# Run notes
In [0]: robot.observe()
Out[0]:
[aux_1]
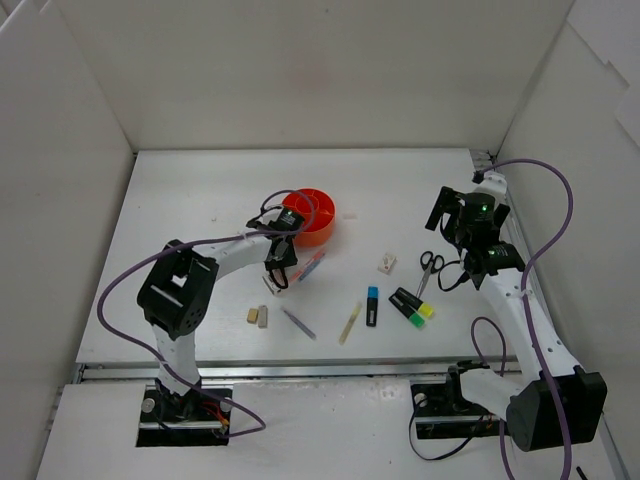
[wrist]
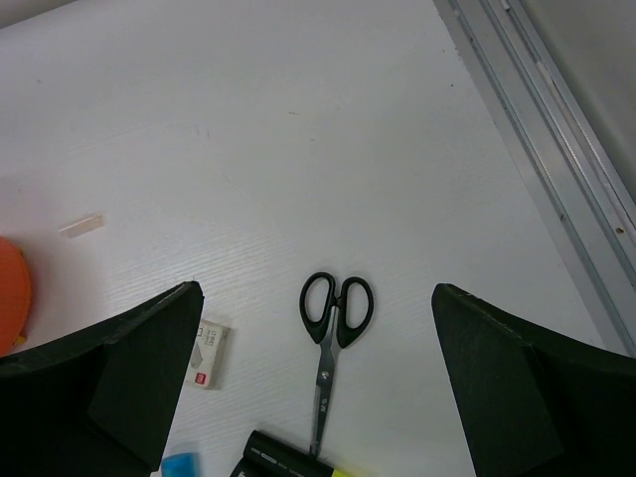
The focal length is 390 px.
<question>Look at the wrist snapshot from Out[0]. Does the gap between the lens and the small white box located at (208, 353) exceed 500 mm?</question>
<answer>no</answer>
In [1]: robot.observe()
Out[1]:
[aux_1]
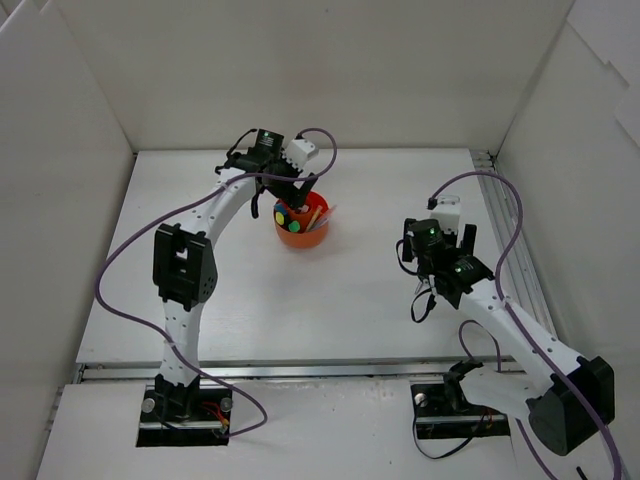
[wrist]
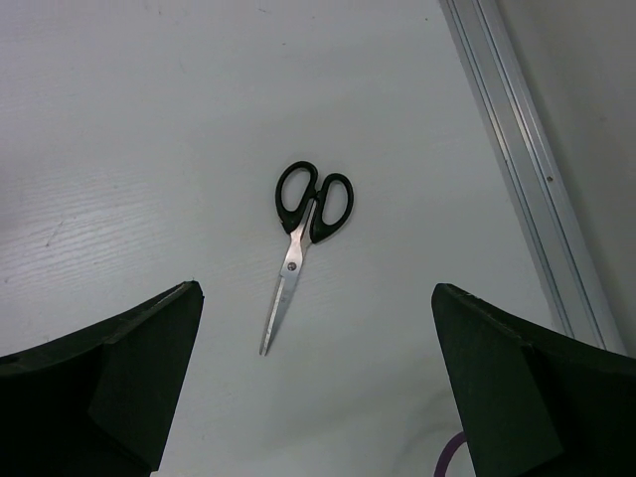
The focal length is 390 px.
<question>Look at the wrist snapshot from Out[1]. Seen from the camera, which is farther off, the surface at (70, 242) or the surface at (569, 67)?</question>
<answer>I'd go with the surface at (569, 67).</answer>
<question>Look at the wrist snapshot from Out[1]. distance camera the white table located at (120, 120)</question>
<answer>Looks like 310 mm.</answer>
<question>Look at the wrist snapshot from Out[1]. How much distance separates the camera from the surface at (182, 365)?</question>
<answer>Its depth is about 131 mm.</answer>
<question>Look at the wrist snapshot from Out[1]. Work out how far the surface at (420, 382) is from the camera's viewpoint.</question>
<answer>The camera is 318 mm from the surface at (420, 382).</answer>
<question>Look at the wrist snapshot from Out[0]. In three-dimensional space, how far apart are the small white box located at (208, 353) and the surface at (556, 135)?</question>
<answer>Around 387 mm.</answer>
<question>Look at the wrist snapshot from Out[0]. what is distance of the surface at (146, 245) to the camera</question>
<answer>382 mm, roughly.</answer>
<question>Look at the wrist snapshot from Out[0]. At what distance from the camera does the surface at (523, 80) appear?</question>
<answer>That's 395 mm.</answer>
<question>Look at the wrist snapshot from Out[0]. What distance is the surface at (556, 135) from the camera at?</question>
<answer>The depth is 381 mm.</answer>
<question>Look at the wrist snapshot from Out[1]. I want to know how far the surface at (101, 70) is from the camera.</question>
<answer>The surface at (101, 70) sits about 314 mm away.</answer>
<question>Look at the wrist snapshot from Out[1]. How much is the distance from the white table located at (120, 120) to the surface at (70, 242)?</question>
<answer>The distance is about 103 mm.</answer>
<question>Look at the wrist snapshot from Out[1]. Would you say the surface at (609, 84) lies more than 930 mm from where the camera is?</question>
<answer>no</answer>
